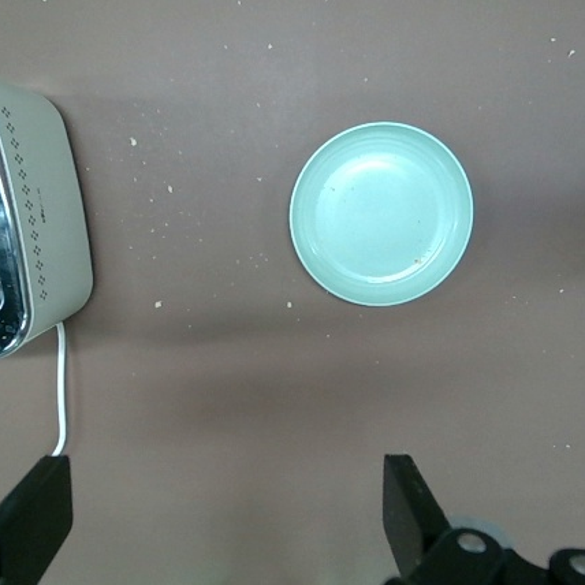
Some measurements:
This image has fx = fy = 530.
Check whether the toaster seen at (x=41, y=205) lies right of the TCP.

no

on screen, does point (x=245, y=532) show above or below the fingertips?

below

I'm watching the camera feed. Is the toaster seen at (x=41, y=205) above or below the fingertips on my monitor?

above

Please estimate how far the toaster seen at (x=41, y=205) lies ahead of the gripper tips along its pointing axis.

322 mm

